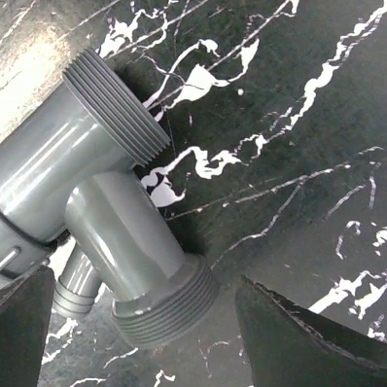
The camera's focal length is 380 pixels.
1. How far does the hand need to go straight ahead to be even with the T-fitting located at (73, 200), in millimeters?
38 mm
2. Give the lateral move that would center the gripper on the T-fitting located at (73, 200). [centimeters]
3.0 cm left
